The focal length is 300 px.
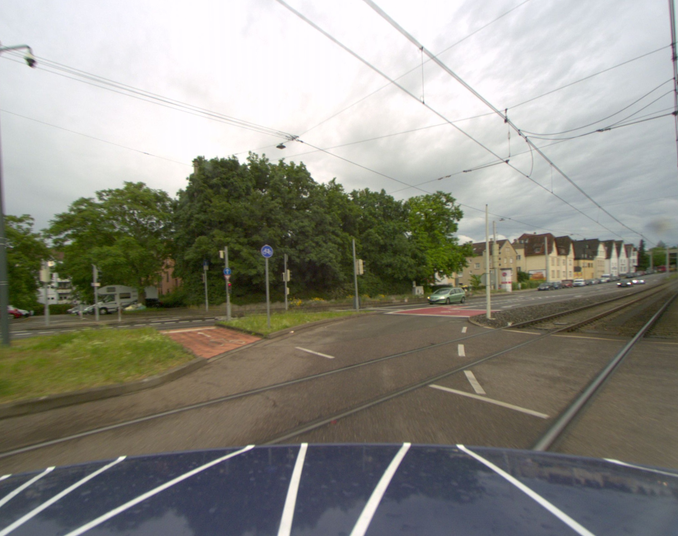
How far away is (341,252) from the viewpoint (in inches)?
1200

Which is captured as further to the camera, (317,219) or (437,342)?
(317,219)

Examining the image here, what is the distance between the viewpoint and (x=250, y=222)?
2159cm

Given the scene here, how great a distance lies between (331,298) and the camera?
26.0m

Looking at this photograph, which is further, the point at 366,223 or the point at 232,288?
the point at 366,223

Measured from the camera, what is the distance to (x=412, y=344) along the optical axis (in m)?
8.18

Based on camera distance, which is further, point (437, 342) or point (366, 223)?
point (366, 223)

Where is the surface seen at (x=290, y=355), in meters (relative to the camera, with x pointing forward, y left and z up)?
(7.32, 1.24, -2.18)

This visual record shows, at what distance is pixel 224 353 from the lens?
7.26m

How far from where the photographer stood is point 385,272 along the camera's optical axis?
37030 mm

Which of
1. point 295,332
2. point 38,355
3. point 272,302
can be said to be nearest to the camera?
point 38,355

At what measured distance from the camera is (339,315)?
14.9 m

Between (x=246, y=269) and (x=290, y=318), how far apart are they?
33.4ft

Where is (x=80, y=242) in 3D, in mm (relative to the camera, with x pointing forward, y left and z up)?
(26931, 25134, 2540)

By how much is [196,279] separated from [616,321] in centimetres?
2443

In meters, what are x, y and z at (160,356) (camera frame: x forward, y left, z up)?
(5.93, 3.82, -1.87)

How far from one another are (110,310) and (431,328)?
3222cm

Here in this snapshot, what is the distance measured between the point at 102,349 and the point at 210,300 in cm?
1768

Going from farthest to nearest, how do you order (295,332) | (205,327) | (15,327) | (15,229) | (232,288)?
(15,229), (232,288), (15,327), (205,327), (295,332)

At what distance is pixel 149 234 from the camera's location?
3002 cm

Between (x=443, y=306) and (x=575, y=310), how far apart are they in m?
6.86

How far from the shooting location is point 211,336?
9.98m

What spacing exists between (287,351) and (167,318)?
13.6 m
